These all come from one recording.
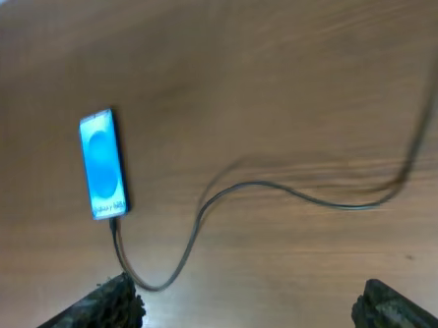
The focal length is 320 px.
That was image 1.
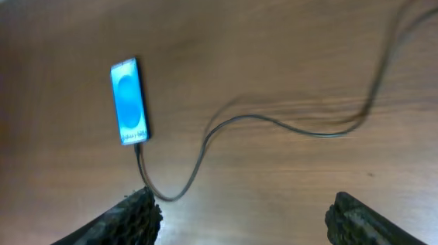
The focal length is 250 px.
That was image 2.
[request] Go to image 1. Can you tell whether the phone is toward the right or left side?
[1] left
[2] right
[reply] 1
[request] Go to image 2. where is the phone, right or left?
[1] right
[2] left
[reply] 2
